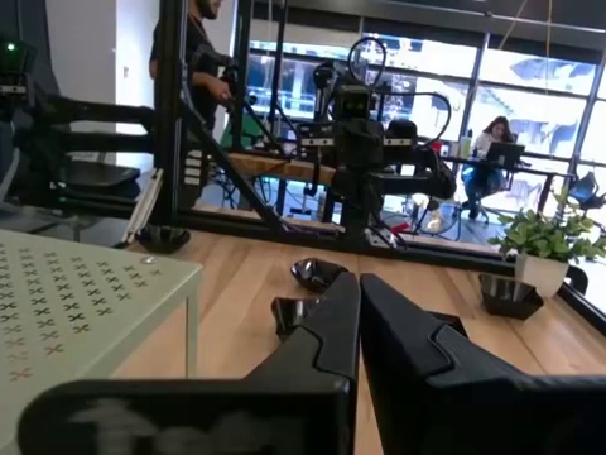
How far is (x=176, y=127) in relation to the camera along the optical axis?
2.506 ft

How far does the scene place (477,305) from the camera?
0.605 meters

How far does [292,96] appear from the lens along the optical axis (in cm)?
428.6

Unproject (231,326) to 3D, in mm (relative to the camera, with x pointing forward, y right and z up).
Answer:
(478, -80, -113)

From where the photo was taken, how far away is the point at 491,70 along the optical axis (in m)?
4.109

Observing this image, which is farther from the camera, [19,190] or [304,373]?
[19,190]

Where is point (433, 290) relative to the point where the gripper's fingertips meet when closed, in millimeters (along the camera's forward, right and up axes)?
(537, 192, -82)

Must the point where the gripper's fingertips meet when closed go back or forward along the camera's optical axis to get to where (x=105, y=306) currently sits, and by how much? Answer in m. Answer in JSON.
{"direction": "forward", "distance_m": 0.089}

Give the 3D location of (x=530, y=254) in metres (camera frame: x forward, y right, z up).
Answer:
(0.653, 0.376, -0.045)

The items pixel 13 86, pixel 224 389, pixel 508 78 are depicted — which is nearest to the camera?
pixel 224 389

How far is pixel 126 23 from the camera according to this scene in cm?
356.0

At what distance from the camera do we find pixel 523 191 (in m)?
4.138

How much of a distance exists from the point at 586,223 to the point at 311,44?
4.190m

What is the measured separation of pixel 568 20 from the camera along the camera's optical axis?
3.946 m

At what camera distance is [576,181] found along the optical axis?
415.1 cm

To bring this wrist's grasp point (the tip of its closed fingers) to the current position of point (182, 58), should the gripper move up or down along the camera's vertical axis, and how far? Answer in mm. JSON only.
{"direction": "up", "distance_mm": 317}

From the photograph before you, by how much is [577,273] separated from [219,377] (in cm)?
62.6

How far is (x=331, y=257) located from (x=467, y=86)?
4121 mm

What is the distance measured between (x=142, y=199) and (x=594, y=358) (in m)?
0.728

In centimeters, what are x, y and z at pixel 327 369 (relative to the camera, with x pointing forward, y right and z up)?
(6.1, 0.4, -2.1)

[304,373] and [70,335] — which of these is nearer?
[304,373]

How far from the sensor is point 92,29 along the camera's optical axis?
3.459 meters

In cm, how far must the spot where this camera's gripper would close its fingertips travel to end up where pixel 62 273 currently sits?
18.6

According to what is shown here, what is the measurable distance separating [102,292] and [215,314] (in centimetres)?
29.7

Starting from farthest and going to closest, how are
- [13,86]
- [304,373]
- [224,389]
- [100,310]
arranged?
[13,86] → [100,310] → [304,373] → [224,389]

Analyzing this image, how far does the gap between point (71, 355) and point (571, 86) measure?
5035mm

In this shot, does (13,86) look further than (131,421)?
Yes
